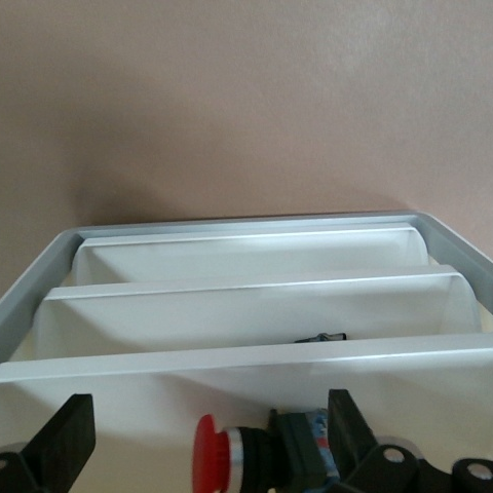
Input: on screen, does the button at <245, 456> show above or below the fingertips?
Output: Below.
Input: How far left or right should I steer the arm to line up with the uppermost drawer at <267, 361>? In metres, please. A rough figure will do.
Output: Right: 0.02 metres.
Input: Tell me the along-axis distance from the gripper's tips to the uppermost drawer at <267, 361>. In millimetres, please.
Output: 11 millimetres.
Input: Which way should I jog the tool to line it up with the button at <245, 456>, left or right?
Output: Right.
